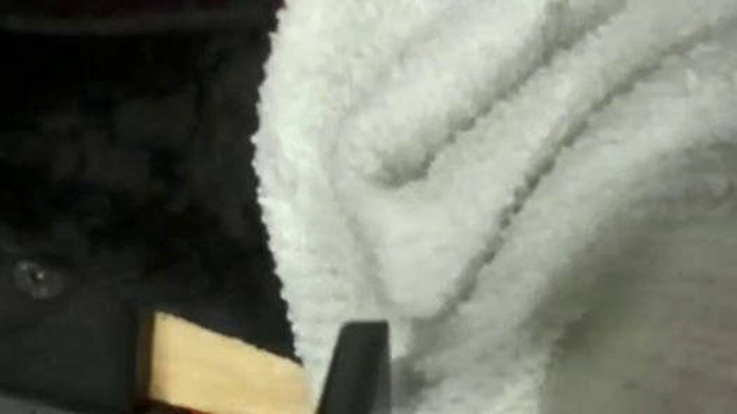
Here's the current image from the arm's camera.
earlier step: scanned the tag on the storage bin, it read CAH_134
Input: camera to the spot at pixel (621, 14) distance pls
[m] Roughly is fine. Answer in a sentence.
Output: The estimated depth of the spot at pixel (621, 14) from the camera is 0.14 m.
Input: How far from the camera would you say the greyish-white rag at (695, 31) is (m)? Roughly is fine. Answer in a sentence.
Output: From the viewpoint of this photo, the greyish-white rag at (695, 31) is 0.13 m away.
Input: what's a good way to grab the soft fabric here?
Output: pinch a raised fold gently
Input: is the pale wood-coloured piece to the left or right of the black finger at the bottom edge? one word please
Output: left
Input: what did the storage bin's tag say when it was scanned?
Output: the tag read CAH_134.
Input: i need the depth for the spot at pixel (339, 63)
[m] Roughly is fine. Answer in a sentence.
Output: The distance between the lens and the spot at pixel (339, 63) is 0.15 m.
Input: The spot at pixel (367, 224) — depth (m)? Roughly is fine. Answer in a sentence.
Output: The z-distance from the camera to the spot at pixel (367, 224) is 0.15 m.
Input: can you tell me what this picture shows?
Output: a close-up of a fluffy white cloth with folds in it, with a dark area on the left and a black gripper finger and a light wood-coloured piece at the bottom.
